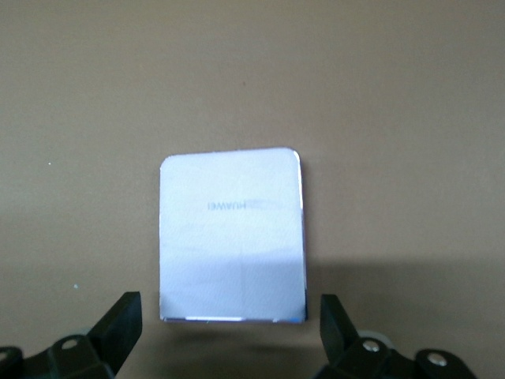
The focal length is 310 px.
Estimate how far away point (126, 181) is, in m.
0.184
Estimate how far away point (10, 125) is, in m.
0.199
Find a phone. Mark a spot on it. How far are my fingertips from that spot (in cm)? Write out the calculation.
Where the fingertips would meet: pixel (234, 301), depth ≈ 16.4 cm
Phone: pixel (233, 237), depth ≈ 15.5 cm
Ahead = object depth − fingertip depth = 15.5 − 16.4 = -0.9 cm
Right of the fingertips ≈ 0.0 cm
Down from the fingertips ≈ -3.6 cm
Total distance = √(ahead² + right² + down²) = √((-0.9)² + 0.0² + (-3.6)²) = 3.7 cm
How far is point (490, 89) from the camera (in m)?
0.165
